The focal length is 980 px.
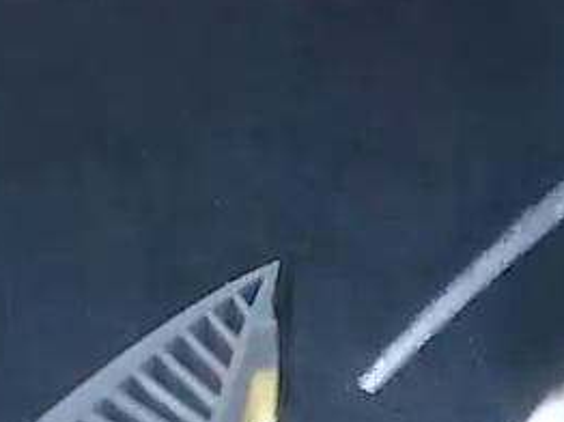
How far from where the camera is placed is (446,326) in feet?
0.792

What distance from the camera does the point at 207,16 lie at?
0.225m

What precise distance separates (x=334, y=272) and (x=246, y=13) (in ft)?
0.218

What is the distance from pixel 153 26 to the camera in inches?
8.99

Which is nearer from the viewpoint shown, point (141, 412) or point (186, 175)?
point (141, 412)

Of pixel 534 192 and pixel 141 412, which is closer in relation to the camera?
pixel 141 412

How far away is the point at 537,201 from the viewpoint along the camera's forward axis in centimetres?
22.6

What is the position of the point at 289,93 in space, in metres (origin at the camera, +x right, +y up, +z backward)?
(0.002, 0.027, -0.228)

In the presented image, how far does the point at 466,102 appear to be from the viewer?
222mm

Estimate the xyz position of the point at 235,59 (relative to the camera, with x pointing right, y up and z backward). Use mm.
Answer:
(-11, 35, -228)

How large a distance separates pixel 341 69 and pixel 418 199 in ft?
0.119

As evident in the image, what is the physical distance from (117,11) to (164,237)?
56mm

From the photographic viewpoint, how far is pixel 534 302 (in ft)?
0.771

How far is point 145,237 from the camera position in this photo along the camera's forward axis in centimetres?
24.7

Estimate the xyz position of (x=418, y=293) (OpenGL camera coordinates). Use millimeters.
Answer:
(34, -21, -240)

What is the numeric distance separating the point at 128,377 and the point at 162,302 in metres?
0.146

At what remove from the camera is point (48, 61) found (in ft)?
0.772

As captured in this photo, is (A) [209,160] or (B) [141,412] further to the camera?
(A) [209,160]

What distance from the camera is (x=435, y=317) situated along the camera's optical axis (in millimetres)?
241

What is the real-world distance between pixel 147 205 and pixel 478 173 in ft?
0.266
